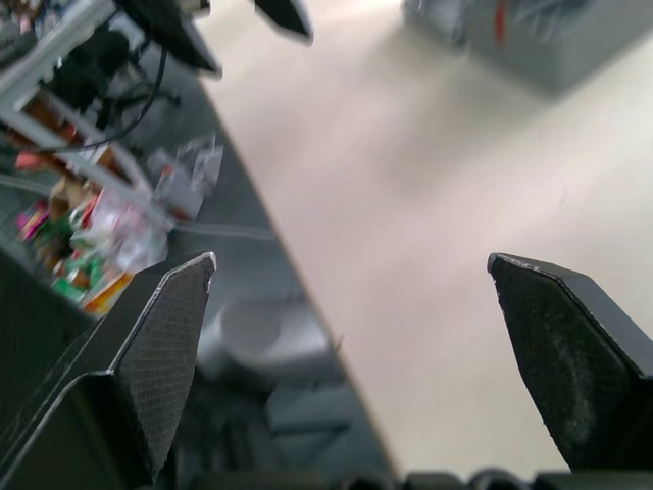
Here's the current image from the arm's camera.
the surface at (261, 153) or the surface at (215, 377) in front:
surface at (261, 153)
3D dist the surface at (288, 332) to the surface at (508, 260) (centimetres):
31.2
depth reading for the surface at (288, 332) (centimetres):
38.8
